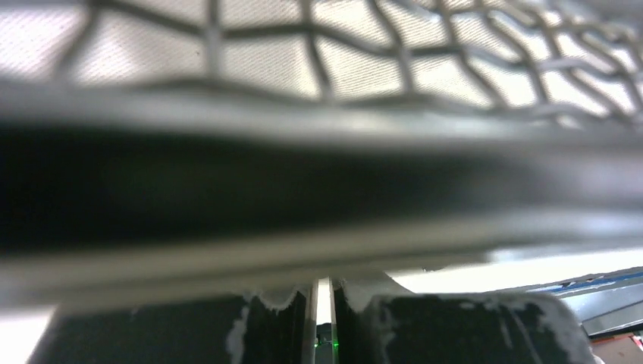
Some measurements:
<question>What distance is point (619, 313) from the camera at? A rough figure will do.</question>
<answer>The z-distance from the camera to point (619, 313) is 71 cm.</answer>
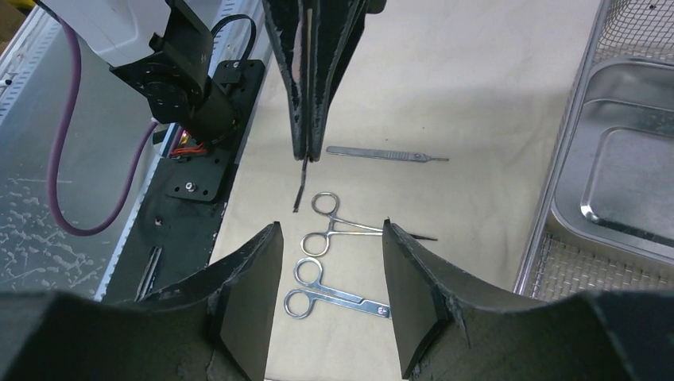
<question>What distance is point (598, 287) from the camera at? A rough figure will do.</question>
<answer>The z-distance from the camera to point (598, 287) is 26 cm.</answer>
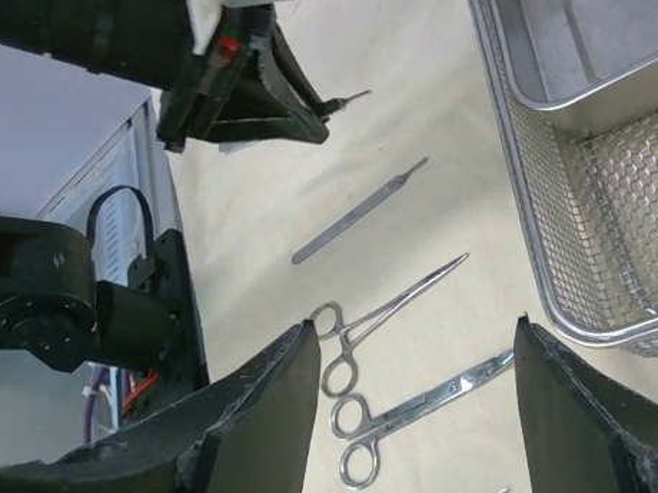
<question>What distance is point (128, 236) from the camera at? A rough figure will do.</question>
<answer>The z-distance from the camera to point (128, 236) is 64 cm.</answer>
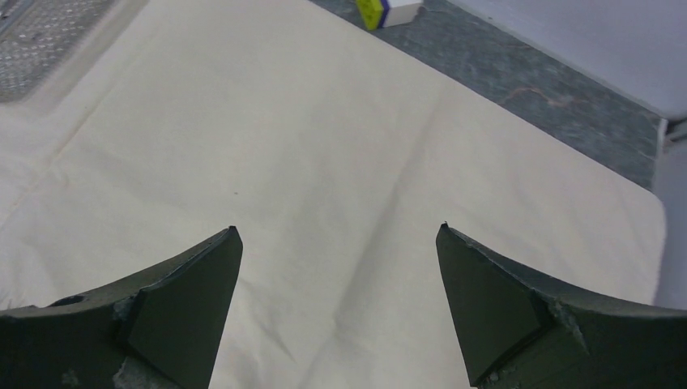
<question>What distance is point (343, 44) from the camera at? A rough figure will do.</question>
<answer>The z-distance from the camera to point (343, 44) is 39 cm.</answer>
